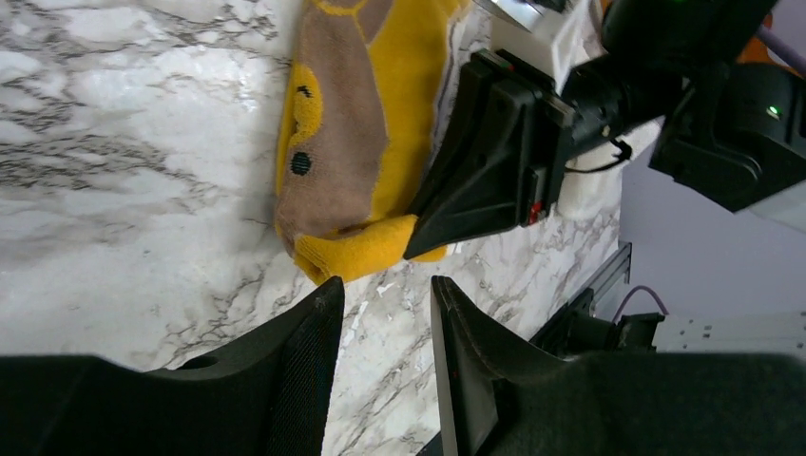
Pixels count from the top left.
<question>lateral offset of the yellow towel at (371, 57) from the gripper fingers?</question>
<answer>Around 13 mm to the left.</answer>
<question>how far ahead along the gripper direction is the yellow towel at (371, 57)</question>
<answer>Roughly 163 mm ahead of the tips.</answer>
